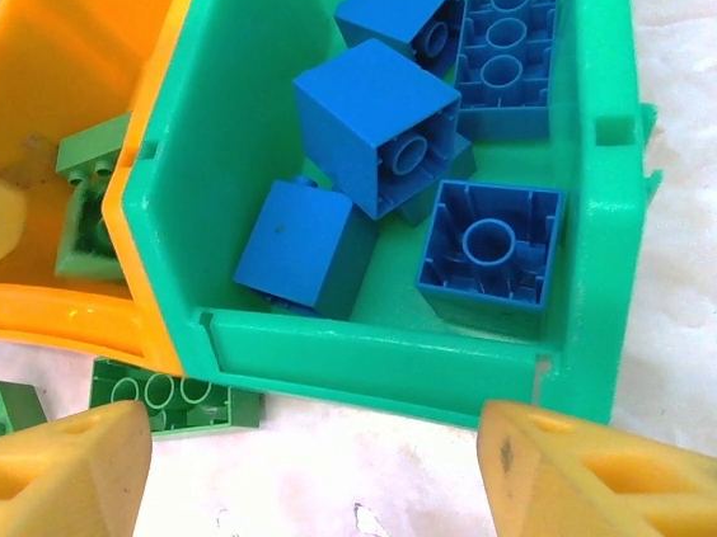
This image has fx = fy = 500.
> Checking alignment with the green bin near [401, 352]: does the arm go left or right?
right
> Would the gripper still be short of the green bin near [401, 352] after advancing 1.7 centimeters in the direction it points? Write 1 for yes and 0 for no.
1
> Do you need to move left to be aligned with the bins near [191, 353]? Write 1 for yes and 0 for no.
1
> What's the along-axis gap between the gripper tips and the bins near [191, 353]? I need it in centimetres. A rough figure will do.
5 centimeters
